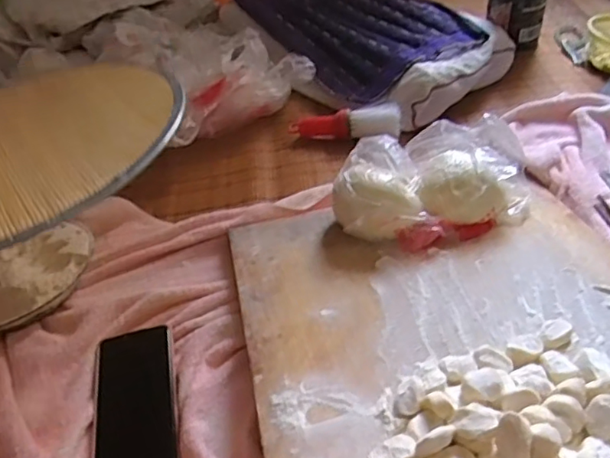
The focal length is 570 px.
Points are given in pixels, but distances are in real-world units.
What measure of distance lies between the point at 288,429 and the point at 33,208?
0.829 ft

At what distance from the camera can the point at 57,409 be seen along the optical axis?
52.3 cm

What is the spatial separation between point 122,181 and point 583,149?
60.5 centimetres

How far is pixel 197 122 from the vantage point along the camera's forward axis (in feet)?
2.74

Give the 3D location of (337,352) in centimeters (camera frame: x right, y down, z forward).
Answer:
(2.9, 10.9, 49.3)

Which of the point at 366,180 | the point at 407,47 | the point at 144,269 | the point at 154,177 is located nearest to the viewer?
the point at 366,180

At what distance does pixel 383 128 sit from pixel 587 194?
0.30 m

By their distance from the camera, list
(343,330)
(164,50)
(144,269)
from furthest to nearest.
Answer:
(164,50), (144,269), (343,330)

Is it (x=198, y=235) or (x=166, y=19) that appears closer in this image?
(x=198, y=235)

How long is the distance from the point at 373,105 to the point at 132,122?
0.44 meters

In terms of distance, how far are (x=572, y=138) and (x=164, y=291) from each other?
22.93 inches

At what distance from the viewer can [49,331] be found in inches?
23.58

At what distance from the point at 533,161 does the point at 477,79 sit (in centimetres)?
23.1

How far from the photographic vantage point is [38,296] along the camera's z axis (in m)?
0.61

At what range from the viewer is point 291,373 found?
18.78 inches

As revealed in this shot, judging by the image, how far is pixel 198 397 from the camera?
50.4 cm

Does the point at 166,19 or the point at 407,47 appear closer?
the point at 407,47

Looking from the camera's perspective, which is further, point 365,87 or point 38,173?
point 365,87

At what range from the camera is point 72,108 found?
57.5 centimetres

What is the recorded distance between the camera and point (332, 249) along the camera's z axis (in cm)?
62.0

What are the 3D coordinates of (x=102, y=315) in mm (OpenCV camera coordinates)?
(-213, 92, 600)

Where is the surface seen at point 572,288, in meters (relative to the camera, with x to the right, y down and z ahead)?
(0.257, 0.057, 0.535)

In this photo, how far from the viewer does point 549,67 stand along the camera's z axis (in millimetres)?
982
